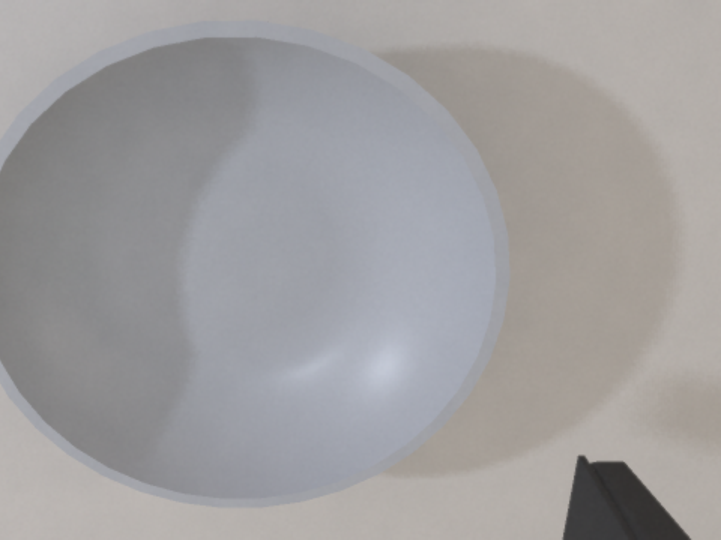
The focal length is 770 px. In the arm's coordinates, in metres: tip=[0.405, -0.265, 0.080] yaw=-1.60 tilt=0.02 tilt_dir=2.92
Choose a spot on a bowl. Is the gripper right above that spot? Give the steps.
Bowl: at (236, 264)
Going straight down, the gripper lands at: (263, 272)
Error right in the picture ≈ -0.006 m
Error up in the picture ≈ 0.003 m
Picture right, in the arm's axes = (cos(yaw), sin(yaw)) = (cos(-1.60), sin(-1.60)) = (-0.029, -1.000)
Picture up, in the arm's axes = (-sin(yaw), cos(yaw)) = (1.000, -0.029)
Move = error right × picture right + error up × picture up = -0.006 × (-0.029, -1.000) + 0.003 × (1.000, -0.029) = (0.003, 0.006) m
Target = tip + move = (0.405, -0.265) + (0.003, 0.006) = (0.408, -0.259) m
Length of the move = √(0.003² + 0.006²) = 0.007 m
Lined up (within 0.02 m)? 0.007 < 0.02, so yes
